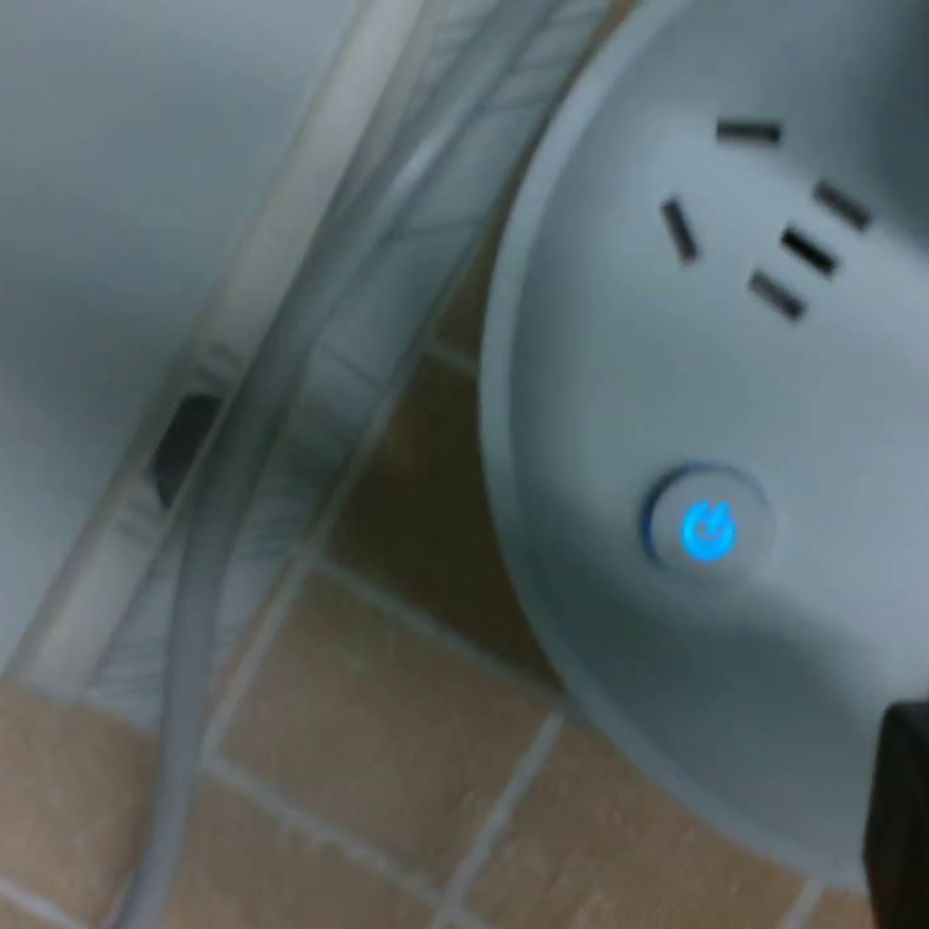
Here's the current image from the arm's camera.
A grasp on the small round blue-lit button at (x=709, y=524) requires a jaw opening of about 16 mm.
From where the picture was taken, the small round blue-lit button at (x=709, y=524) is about 150 mm away.
